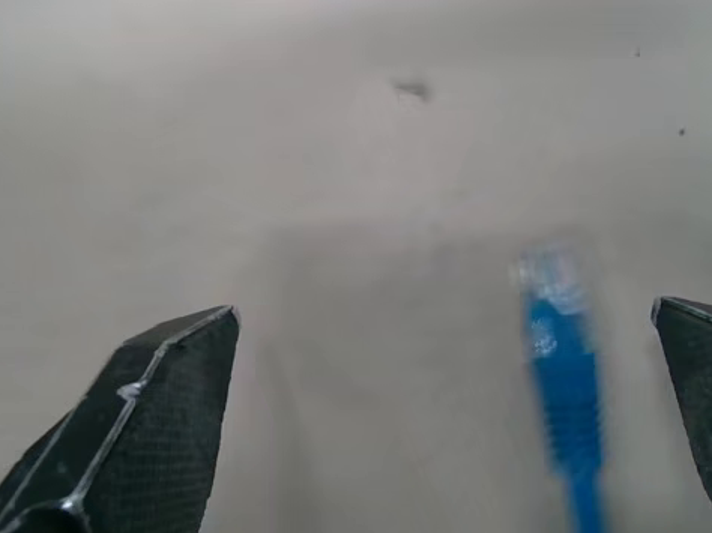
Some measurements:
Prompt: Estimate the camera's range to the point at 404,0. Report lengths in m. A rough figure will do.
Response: 0.14 metres or so.

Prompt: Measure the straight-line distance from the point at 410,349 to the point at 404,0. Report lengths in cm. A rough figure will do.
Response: Best guess: 9 centimetres.

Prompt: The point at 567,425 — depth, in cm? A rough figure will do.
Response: Roughly 11 centimetres from the viewpoint.

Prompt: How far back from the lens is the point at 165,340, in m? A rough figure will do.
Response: Around 0.08 metres.

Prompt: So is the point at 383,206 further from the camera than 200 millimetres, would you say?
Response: No

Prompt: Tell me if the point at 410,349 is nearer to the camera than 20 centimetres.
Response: Yes

